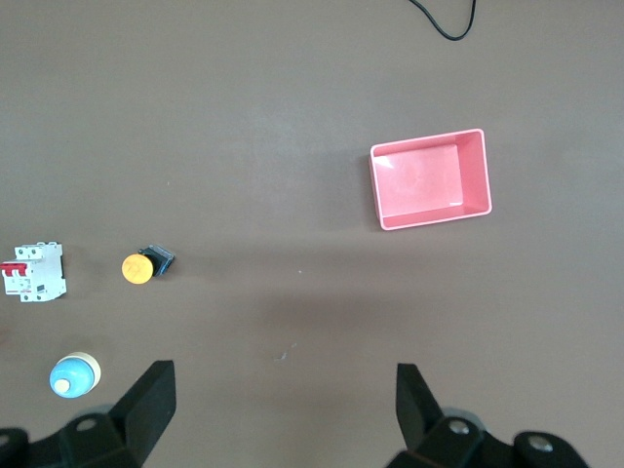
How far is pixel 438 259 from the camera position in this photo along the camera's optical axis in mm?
558

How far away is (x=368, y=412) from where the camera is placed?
23.05 inches

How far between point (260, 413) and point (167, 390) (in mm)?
493

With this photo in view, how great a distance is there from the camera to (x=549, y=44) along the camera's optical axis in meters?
0.52

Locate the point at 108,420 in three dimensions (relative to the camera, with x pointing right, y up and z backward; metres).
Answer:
(-0.061, -0.055, -0.111)

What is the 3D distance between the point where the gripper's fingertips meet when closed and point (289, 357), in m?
0.43

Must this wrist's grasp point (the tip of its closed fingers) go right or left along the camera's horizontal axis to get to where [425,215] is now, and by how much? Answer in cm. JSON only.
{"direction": "right", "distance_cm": 16.4}

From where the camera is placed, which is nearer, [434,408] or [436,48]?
[434,408]

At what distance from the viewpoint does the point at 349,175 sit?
542 millimetres

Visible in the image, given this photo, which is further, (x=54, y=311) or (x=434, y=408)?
(x=54, y=311)

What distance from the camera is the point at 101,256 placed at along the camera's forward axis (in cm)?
55.3

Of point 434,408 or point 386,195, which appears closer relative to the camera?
point 434,408

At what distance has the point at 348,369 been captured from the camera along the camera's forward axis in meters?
0.58

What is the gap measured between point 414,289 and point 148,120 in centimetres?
45.5

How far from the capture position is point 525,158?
541mm

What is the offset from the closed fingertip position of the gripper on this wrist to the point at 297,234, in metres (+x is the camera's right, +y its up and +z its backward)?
(-0.013, 0.061, -0.388)

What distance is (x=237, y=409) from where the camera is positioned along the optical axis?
0.58 metres

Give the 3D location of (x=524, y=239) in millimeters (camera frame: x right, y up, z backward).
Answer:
(310, -6, -555)

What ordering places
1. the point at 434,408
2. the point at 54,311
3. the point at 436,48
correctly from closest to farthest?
1. the point at 434,408
2. the point at 436,48
3. the point at 54,311

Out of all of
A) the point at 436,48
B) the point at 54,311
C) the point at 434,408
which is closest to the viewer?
the point at 434,408

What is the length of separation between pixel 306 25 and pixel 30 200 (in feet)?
1.53

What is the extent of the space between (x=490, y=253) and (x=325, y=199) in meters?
0.26

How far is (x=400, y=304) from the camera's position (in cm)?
56.5

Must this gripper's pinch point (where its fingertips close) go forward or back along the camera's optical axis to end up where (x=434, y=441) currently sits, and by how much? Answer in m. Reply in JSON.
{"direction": "back", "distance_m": 0.064}

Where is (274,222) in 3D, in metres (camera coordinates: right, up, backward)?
(-0.058, 0.018, -0.549)

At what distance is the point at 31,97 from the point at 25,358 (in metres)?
0.39

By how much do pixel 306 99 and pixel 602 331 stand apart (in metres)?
0.56
